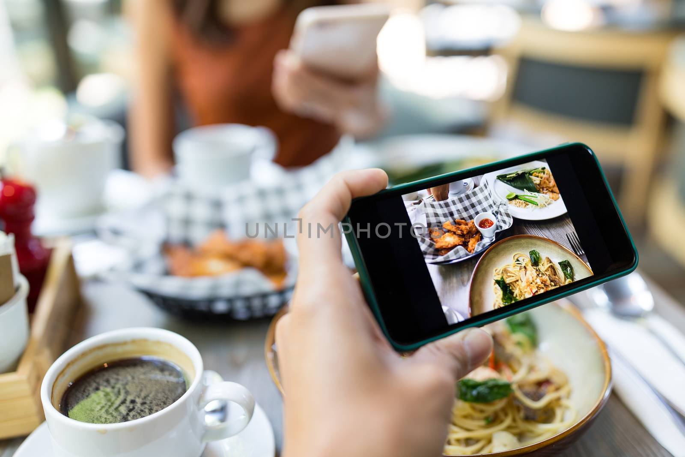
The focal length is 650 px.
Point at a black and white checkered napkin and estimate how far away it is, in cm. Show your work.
Pixel: (229, 218)
Edges: (109, 277), (340, 168)
Span in pixels = √((340 - 109)² + (277 - 168)²) = 255 px
Actual span ≈ 27.1 cm
Depth = focal length × actual span / span in pixels = 650 × 27.1 / 255 = 69.1 cm
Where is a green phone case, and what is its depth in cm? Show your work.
Pixel: (479, 319)
Edges: (364, 292), (618, 210)
Span in pixels = √((618 - 364)² + (292 - 210)²) = 267 px
Actual span ≈ 15.0 cm
Depth = focal length × actual span / span in pixels = 650 × 15.0 / 267 = 36.5 cm
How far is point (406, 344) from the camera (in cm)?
36.0
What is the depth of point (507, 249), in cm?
39.4
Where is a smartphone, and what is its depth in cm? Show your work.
Pixel: (486, 242)
Edges: (360, 275), (617, 209)
Span in pixels = √((617 - 360)² + (275 - 209)²) = 265 px
Actual span ≈ 15.9 cm
Depth = focal length × actual span / span in pixels = 650 × 15.9 / 265 = 39.0 cm
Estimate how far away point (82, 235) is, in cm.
70.7
